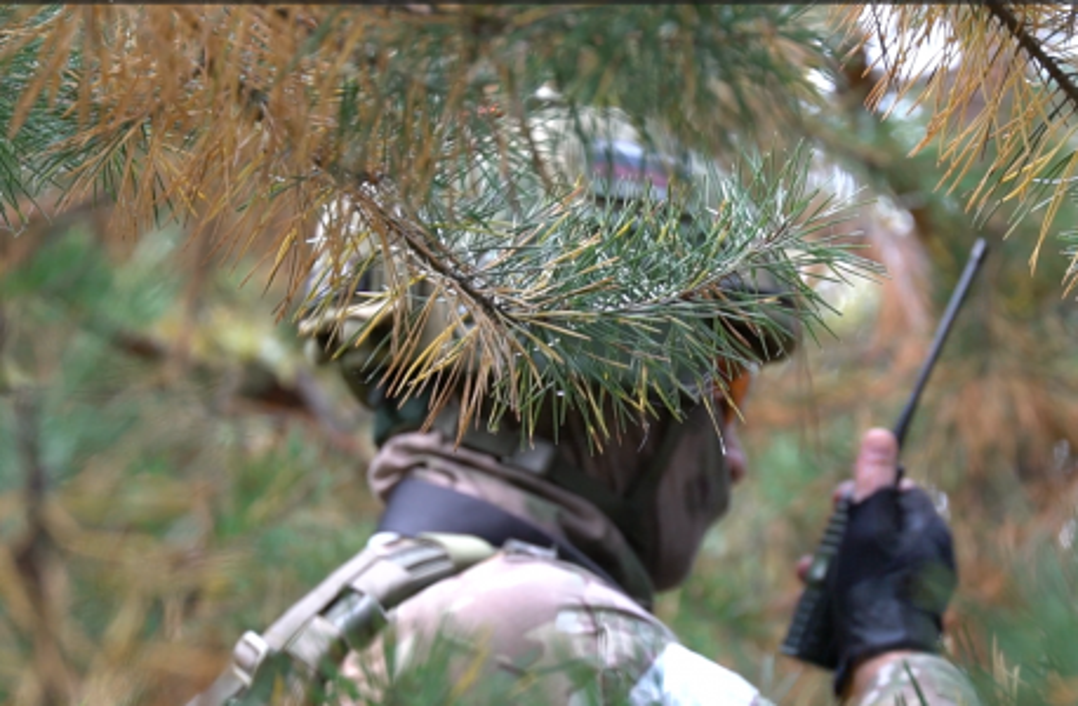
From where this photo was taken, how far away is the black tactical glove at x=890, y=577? Somewhere near 118.3 cm.
